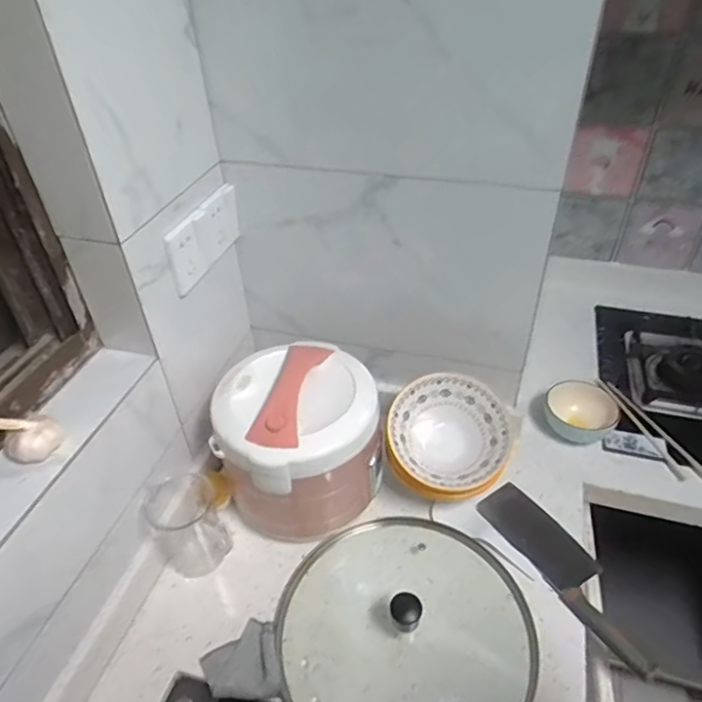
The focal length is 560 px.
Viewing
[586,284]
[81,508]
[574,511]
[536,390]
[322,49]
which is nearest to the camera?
[322,49]

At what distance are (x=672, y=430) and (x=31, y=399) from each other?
0.98 m

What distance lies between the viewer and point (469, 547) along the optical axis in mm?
809

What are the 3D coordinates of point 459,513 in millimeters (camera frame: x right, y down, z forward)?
(164, 245, 848)

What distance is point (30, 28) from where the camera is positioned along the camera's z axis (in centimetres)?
49.7

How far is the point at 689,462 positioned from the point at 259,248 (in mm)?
773

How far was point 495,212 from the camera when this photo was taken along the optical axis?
28.59 inches

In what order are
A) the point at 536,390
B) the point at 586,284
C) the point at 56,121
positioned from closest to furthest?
the point at 56,121
the point at 536,390
the point at 586,284

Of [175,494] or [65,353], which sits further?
[175,494]

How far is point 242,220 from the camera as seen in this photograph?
0.86 meters

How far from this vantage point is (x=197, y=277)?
0.78m

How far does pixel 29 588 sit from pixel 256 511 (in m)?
0.31

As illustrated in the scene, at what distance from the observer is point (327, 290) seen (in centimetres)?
91.4

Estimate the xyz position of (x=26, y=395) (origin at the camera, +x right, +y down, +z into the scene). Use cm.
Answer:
(-38.1, 5.2, 66.0)

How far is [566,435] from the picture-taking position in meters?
0.94

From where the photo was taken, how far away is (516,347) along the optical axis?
0.85m

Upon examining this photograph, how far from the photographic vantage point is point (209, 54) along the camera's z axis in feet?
2.34

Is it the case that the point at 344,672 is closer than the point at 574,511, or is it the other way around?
the point at 344,672

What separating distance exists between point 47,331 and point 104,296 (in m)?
0.14

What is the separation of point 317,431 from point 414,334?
0.905 ft

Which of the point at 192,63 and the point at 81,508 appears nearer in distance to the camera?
the point at 192,63

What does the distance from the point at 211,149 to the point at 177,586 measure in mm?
600

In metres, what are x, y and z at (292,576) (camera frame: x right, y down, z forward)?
(-0.083, 0.316, 0.785)
